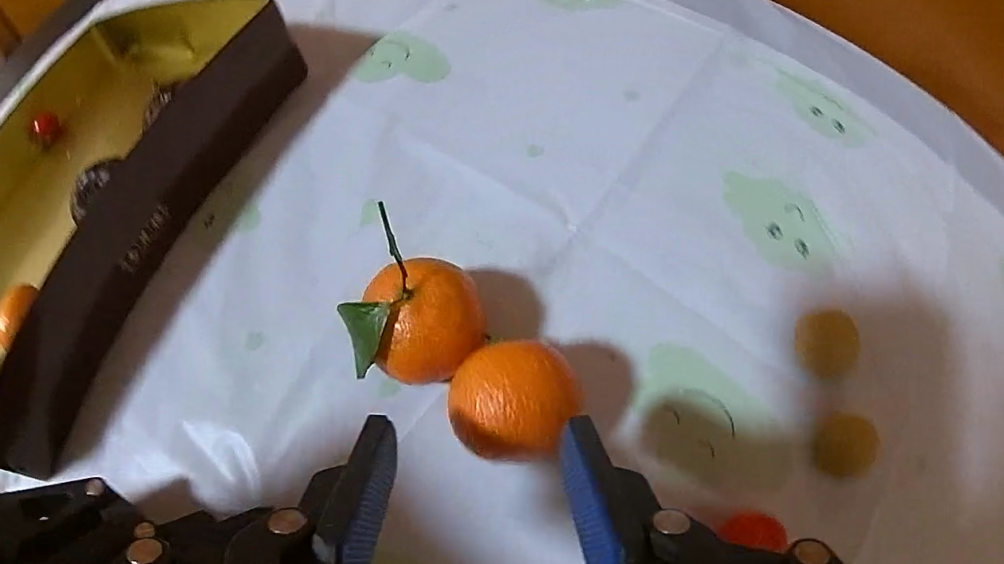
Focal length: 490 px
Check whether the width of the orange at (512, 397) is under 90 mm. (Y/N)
Y
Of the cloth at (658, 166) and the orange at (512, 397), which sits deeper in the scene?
cloth
